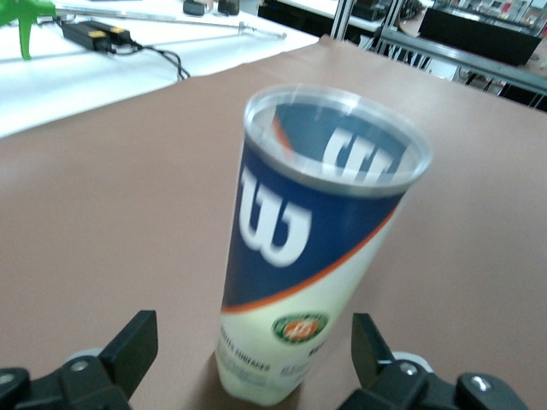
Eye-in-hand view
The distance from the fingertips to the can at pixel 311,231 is 7.1 cm.
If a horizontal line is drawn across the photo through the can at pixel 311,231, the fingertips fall below it.
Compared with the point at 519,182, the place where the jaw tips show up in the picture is lower.
